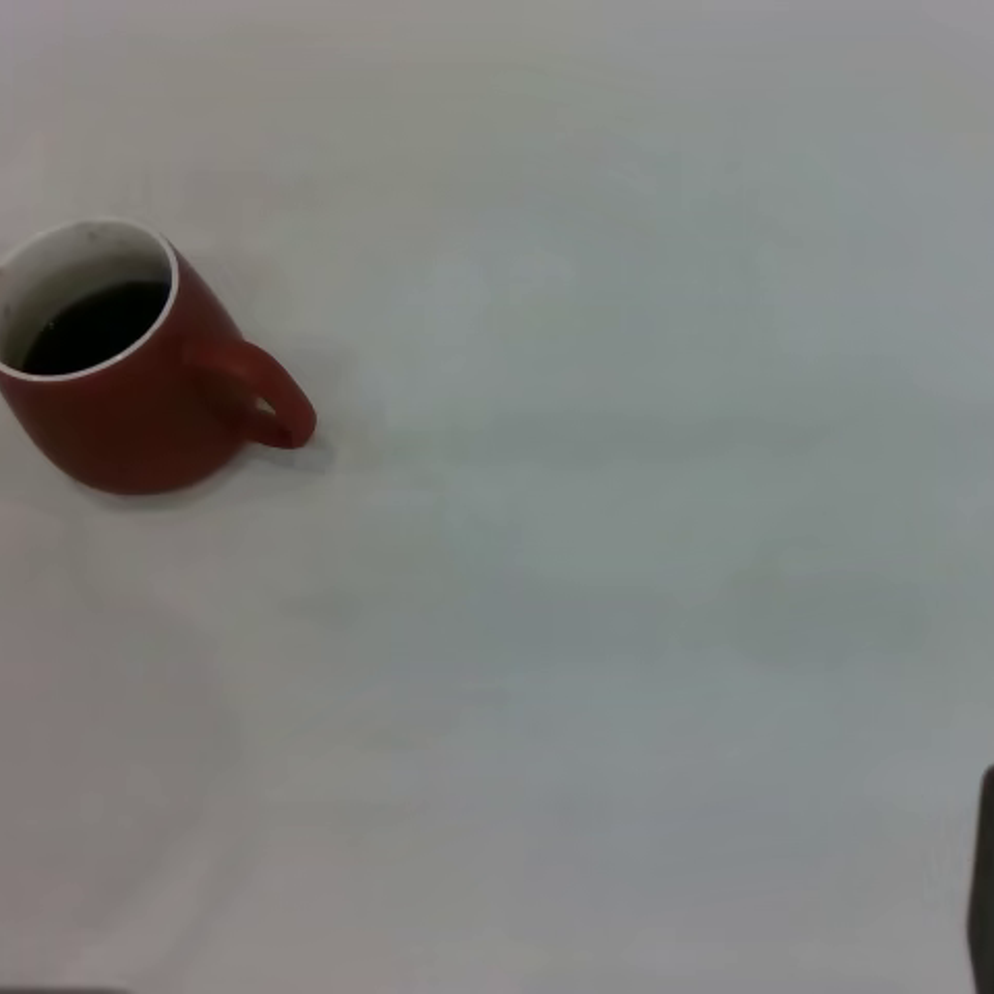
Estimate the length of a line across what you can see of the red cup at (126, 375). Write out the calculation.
Real span ≈ 9.8 cm
Edges: (44, 450), (215, 296)
Span in pixels = √((215 - 44)² + (450 - 296)²) = 230 px
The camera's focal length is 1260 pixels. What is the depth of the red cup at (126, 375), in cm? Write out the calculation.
Distance = focal length × real span / span in pixels = 1260 × 9.8 / 230 = 53.7 cm
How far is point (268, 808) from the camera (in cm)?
48.1
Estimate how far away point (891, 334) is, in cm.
58.6
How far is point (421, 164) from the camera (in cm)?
64.8
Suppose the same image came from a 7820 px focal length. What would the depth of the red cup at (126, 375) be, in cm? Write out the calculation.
Distance = focal length × real span / span in pixels = 7820 × 9.8 / 230 = 333.2 cm
